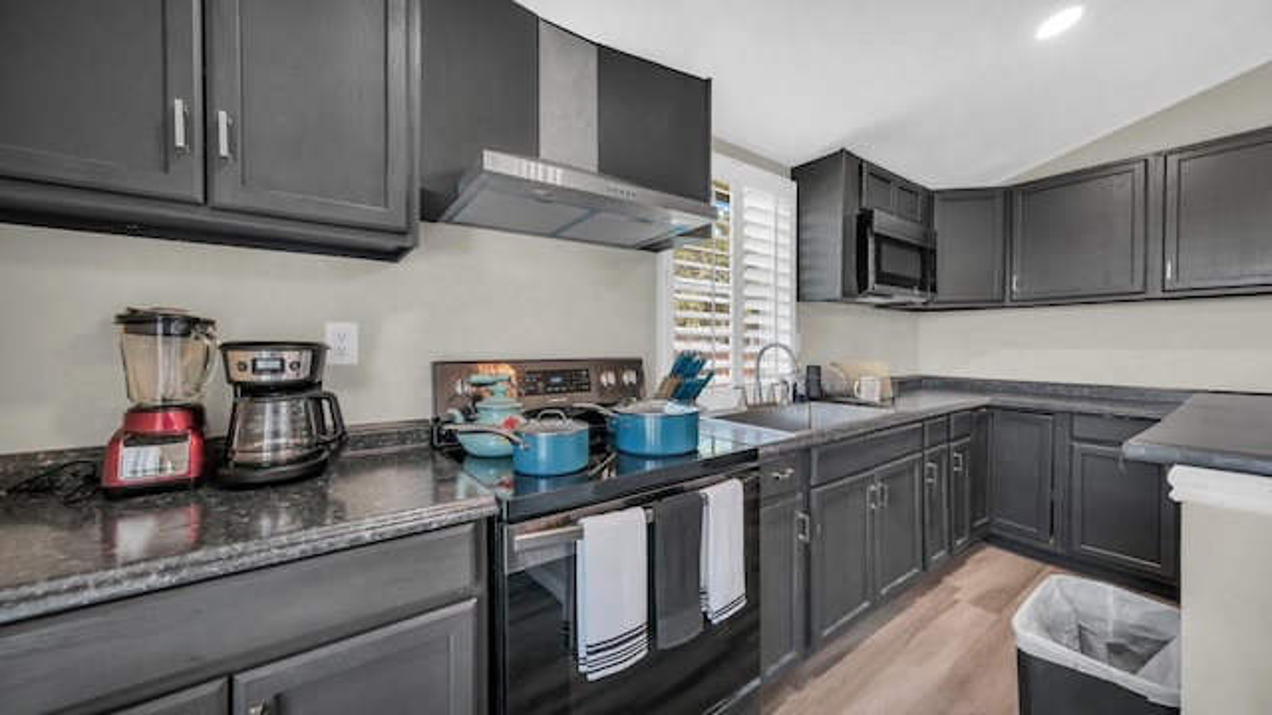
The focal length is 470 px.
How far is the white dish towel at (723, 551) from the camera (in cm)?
126.9
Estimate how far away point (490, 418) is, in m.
1.311
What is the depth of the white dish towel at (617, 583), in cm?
105.9
